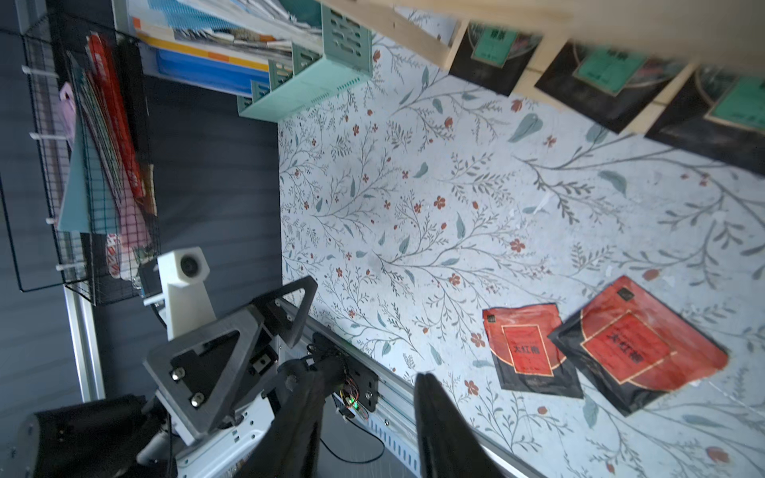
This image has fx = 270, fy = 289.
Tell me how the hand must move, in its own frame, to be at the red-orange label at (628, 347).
0.221 m to the right, 0.097 m down, 0.105 m forward
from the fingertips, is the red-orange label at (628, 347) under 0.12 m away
No
